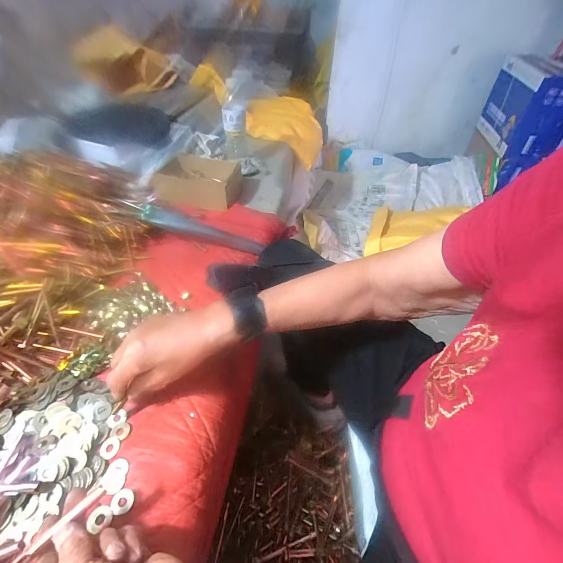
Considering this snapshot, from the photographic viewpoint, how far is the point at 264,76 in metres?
2.38

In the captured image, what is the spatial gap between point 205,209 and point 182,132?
0.825 feet

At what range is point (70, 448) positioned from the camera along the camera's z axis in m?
0.34

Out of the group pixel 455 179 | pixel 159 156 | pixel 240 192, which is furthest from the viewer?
pixel 455 179

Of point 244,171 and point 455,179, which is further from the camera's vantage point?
point 455,179

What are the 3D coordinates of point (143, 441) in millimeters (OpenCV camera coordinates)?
(-156, 180, 351)

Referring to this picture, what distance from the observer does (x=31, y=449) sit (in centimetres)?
32.7

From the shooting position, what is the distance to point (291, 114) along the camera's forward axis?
122.6 centimetres

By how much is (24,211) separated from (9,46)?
924 mm

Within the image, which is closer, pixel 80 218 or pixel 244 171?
pixel 80 218

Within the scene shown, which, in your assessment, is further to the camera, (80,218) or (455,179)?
(455,179)

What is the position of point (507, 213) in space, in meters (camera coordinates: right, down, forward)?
(0.170, -0.051, 0.234)

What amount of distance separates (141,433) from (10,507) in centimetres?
12.4

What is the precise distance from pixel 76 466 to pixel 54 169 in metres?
0.59

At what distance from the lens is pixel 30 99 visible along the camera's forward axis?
111.4 cm

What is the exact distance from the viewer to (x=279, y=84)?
2.40 metres

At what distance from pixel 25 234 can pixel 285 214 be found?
0.90 metres

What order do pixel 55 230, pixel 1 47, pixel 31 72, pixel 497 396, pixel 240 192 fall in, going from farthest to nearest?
pixel 31 72 → pixel 1 47 → pixel 240 192 → pixel 55 230 → pixel 497 396

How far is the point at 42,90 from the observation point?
1166mm

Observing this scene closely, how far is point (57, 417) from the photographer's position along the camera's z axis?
35.4 cm

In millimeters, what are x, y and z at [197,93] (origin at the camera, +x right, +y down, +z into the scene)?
(-282, -633, 1047)

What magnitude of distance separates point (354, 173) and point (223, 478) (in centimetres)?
166.4

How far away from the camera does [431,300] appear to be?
332 millimetres
